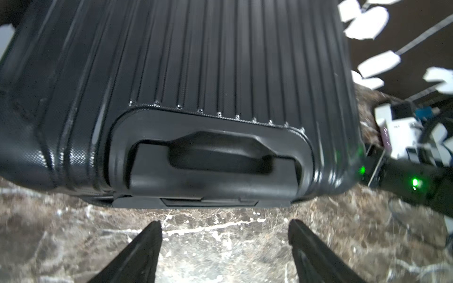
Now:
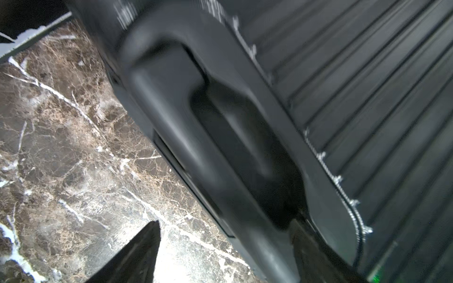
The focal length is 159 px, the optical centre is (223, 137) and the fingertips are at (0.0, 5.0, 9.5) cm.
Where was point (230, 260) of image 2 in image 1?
[221, 228]
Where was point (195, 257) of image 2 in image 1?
[190, 245]
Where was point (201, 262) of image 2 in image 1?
[198, 246]
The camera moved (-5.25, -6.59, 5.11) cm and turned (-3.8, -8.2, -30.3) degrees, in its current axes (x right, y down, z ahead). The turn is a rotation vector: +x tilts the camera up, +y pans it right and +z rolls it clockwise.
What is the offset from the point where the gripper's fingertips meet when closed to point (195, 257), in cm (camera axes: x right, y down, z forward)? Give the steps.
Same point in image 1: (190, 245)
Lens distortion: small
Corrected for the turn = (190, 245) rotated by (3.8, 8.2, 30.3) degrees = (170, 204)
Disparity in y = 204 - 257 = -53 px
Pixels from centre = 204 - 137 = 67 px
Depth = (focal length * move down - pixels from centre * move ahead) / disparity = (159 * (-6.59) - 67 * 5.11) / (-53) = (-1047.81 - 342.37) / (-53) = -1390.18 / (-53) = 26.2 cm
Right of the camera ~ -4.7 cm
Down from the camera ~ 18.5 cm
From the fingertips = (right, down, depth) - fingertips = (-4.7, 18.5, 26.2) - (0.0, 5.0, 9.5) = (-4.7, 13.5, 16.7) cm
Is that point where the fingertips would close? no
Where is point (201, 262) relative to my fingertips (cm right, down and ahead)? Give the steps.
Same point in image 1: (198, 246)
Lens distortion: small
Corrected for the turn = (198, 246) rotated by (3.8, 8.2, 30.3) degrees = (175, 209)
Disparity in y = 209 - 262 = -53 px
Pixels from centre = 209 - 137 = 72 px
Depth = (focal length * move down - pixels from centre * move ahead) / disparity = (159 * (-6.59) - 72 * 5.11) / (-53) = (-1047.81 - 367.92) / (-53) = -1415.73 / (-53) = 26.7 cm
Right of the camera ~ -3.7 cm
Down from the camera ~ 19.6 cm
From the fingertips = (right, down, depth) - fingertips = (-3.7, 19.6, 26.7) - (0.0, 5.0, 9.5) = (-3.7, 14.6, 17.2) cm
Is that point where the fingertips would close? no
